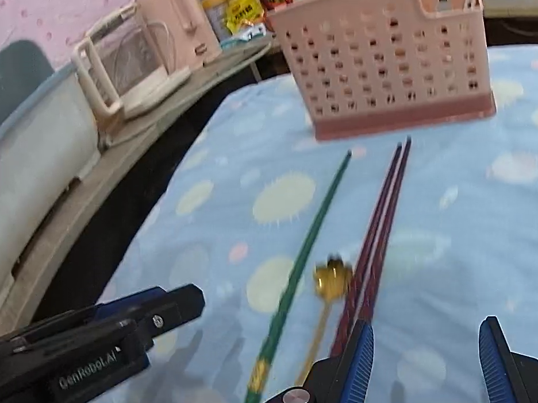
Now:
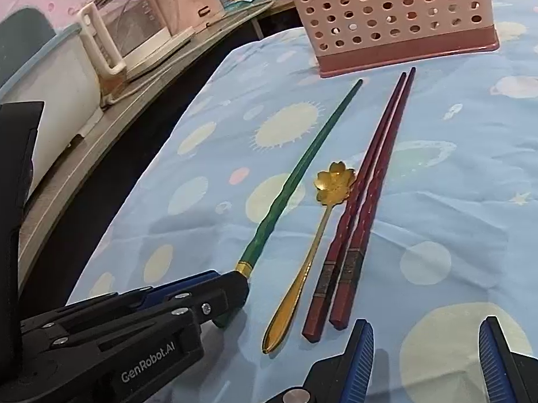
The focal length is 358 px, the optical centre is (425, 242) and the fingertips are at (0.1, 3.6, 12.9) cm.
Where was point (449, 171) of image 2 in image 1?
[444, 270]
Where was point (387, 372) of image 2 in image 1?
out of view
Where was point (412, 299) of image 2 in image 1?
out of view
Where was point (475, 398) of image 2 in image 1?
out of view
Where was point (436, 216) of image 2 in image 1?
[432, 320]
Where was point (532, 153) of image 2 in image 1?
[526, 250]
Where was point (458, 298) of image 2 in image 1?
out of view
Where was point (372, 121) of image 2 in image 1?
[368, 204]
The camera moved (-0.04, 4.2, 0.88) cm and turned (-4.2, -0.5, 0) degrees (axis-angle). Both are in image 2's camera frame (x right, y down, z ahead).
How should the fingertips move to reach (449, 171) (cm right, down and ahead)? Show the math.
In image 1: (444, 270)
Lens distortion: small
Without the rotation = (444, 270) rotated by (4.2, 0.5, 0) degrees = (447, 244)
Shift in y = 244 - 171 = 73 px
Pixels from centre = 244 - 242 = 2 px
Depth = (focal length * move down - pixels from centre * move ahead) / shift = (358 * 4.2 - 2 * 0.88) / 73 = (1503.6 - 1.76) / 73 = 1501.84 / 73 = 20.6 cm
Right of the camera = (x - centre x) * depth / focal length = (449 - 425) * 20.6 / 358 = 1.4 cm
Down from the camera = (y - centre y) * depth / focal length = (171 - 242) * 20.6 / 358 = -4.1 cm
From the fingertips = (right, down, depth) - fingertips = (1.4, -4.1, 20.6) - (0.1, 3.6, 12.9) = (1.3, -7.7, 7.7) cm
Between the fingers? no
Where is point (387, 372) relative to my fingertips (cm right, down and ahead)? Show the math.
In image 1: out of view, so can't triangulate
Estimated depth ~ 13.7 cm
Right of the camera ~ -1.5 cm
Down from the camera ~ 5.3 cm
From the fingertips = (right, down, depth) - fingertips = (-1.5, 5.3, 13.7) - (0.1, 3.6, 12.9) = (-1.6, 1.7, 0.8) cm
Between the fingers? maybe
